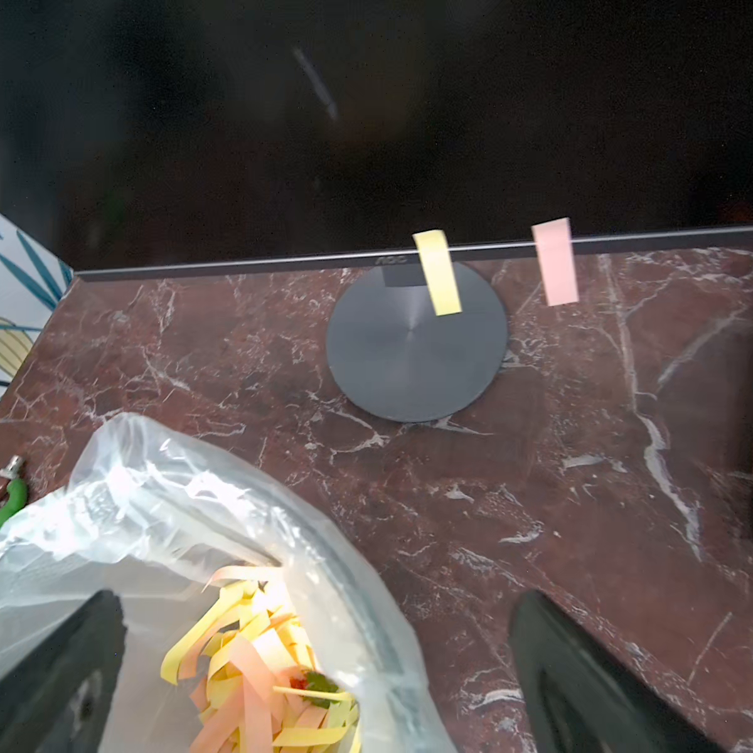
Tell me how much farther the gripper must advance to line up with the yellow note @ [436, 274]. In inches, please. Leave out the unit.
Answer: 10
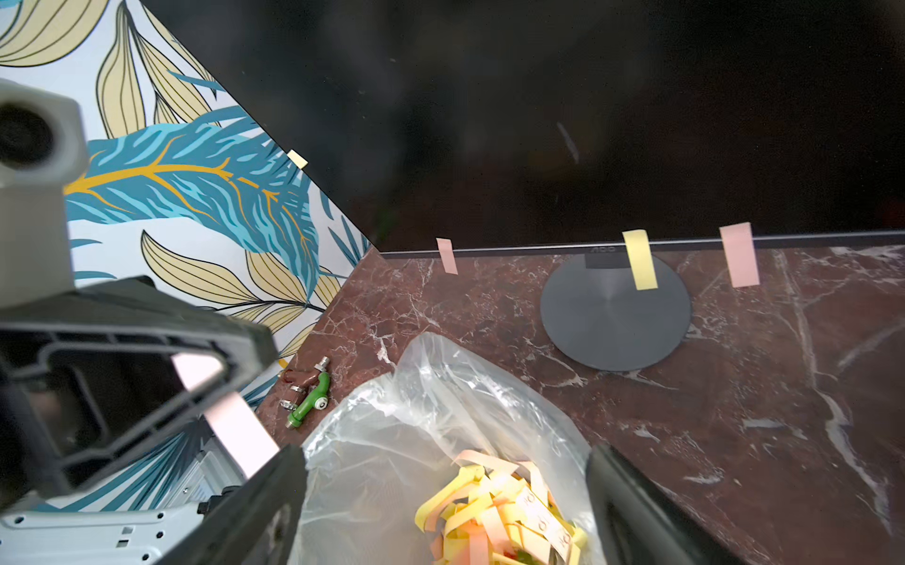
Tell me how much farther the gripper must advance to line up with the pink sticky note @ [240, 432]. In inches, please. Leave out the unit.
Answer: 1
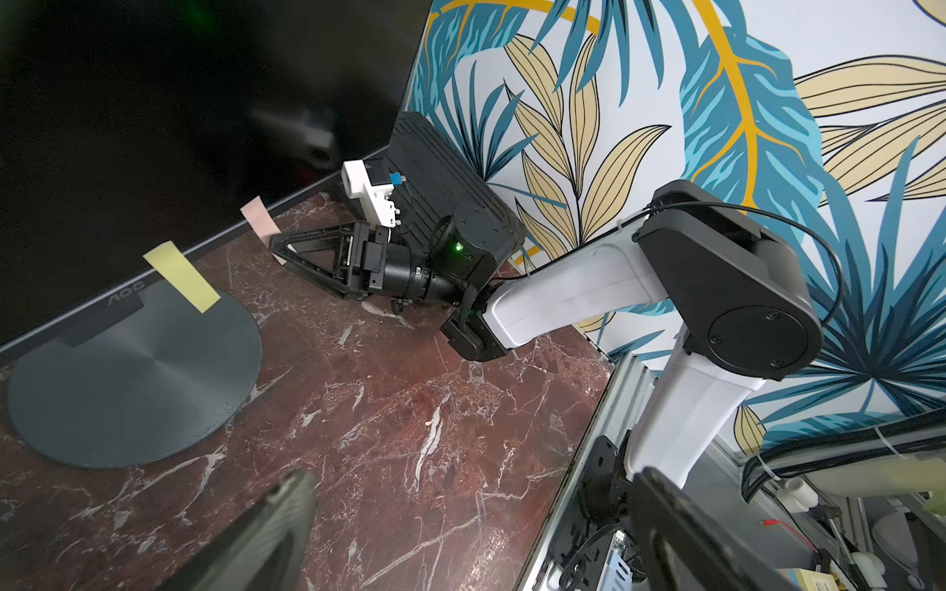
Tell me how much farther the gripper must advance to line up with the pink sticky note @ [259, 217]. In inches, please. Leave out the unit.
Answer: 10
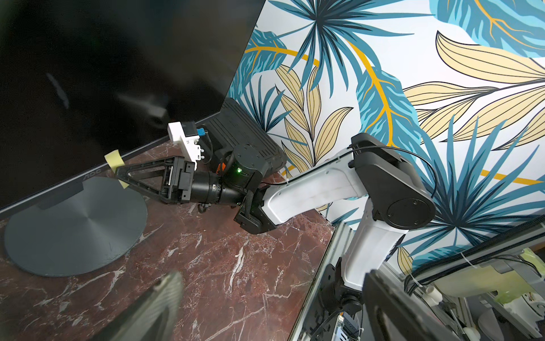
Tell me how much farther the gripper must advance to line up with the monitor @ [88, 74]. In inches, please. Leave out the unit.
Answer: 6
